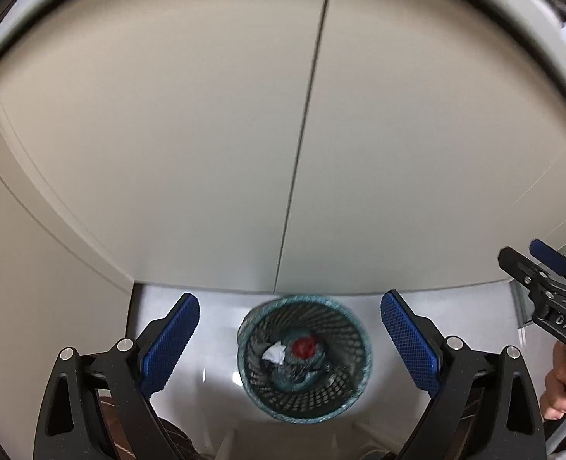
### How much distance separates the camera from the crumpled white paper? I need it in centimetres. If something is missing from the image, reply can't see it.
61.8cm

### At which pixel can you see the pale floor, and how far away, in centimetres? If something is missing from the image, reply can't see it.
column 445, row 326, 69.2cm

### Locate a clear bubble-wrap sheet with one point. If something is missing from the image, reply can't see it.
can't see it

### If I'm looking through this camera, how far away is the spot at pixel column 217, row 74? I need it in centimetres.
14.8cm

### the spot at pixel column 148, row 52 further than 7.7cm from cam
(yes/no)
Yes

